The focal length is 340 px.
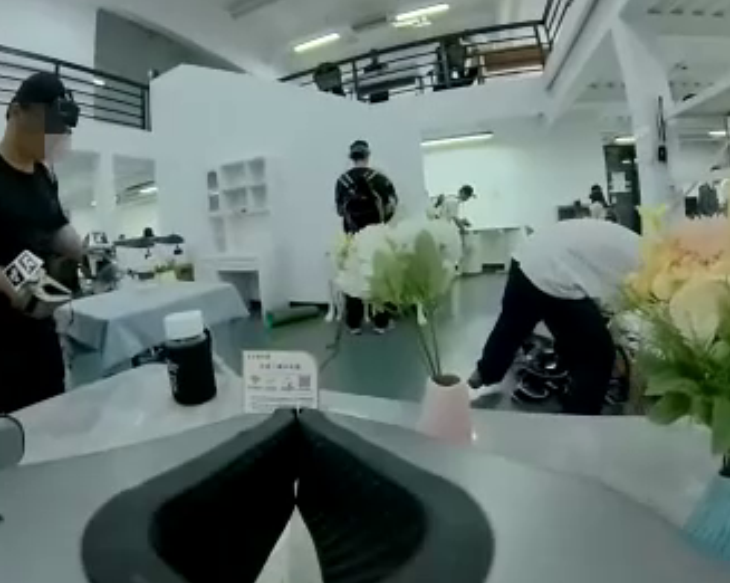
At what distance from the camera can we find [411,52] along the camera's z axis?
4438 mm

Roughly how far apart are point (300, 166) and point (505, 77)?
3249mm

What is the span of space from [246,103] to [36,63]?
2807 millimetres

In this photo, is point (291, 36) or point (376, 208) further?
point (291, 36)

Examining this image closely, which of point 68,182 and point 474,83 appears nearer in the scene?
point 68,182

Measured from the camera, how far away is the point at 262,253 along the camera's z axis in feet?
12.001

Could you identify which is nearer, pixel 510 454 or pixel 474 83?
pixel 510 454

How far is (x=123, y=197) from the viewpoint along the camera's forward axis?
391.4 centimetres

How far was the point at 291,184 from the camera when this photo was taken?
11.745ft

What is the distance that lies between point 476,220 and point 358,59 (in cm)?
304.7

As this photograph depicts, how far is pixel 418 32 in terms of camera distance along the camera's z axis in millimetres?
4595

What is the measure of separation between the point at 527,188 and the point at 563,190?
0.533 m

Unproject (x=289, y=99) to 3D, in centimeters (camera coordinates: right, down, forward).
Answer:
(-81.9, -222.1, 344.4)

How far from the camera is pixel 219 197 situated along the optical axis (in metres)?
3.739

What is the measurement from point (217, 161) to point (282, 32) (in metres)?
3.338

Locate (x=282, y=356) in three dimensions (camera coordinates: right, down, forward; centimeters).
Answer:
(-11.9, 9.8, 48.8)

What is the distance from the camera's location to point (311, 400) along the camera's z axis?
0.475 metres

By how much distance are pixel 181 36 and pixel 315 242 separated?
14.329 ft

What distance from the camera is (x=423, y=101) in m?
4.266

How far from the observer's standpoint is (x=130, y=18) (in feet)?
10.925

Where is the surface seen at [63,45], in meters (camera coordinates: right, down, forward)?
(-3.790, -3.156, 2.569)

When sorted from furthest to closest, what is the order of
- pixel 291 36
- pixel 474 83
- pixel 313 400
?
1. pixel 291 36
2. pixel 474 83
3. pixel 313 400

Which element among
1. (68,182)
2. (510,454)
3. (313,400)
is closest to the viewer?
(510,454)
